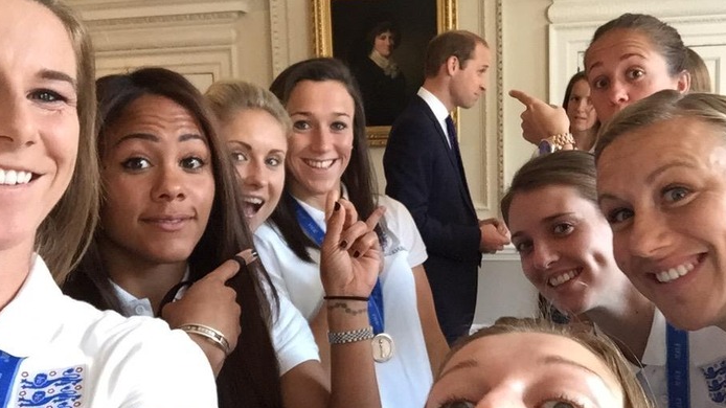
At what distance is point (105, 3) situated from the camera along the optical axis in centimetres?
489

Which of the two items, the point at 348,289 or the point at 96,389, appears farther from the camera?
the point at 348,289

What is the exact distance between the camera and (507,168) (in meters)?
4.54

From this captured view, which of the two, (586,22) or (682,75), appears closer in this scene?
(682,75)

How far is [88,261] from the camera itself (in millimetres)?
1569

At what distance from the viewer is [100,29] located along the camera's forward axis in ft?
16.2

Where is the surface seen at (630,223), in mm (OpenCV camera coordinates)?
(498, 36, 1352)

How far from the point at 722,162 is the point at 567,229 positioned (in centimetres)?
58

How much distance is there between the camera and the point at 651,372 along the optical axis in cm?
156

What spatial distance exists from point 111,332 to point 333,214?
0.85 meters

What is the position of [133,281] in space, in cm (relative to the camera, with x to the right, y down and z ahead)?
(-52, 18, 164)

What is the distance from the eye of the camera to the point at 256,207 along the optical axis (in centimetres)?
202

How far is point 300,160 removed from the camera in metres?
2.24

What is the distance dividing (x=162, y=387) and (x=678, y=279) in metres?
0.89

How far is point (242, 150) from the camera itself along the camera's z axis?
1.99 meters

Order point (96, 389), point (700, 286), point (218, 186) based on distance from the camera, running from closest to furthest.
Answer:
1. point (96, 389)
2. point (700, 286)
3. point (218, 186)

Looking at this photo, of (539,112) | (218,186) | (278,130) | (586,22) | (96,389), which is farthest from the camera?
(586,22)

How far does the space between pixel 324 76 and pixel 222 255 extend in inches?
32.5

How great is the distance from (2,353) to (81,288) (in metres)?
0.49

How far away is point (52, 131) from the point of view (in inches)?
43.6

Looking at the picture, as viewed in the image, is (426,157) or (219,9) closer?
(426,157)

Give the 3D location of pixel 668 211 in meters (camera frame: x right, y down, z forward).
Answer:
(0.54, 0.01, 1.29)

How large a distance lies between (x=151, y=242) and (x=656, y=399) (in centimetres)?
113
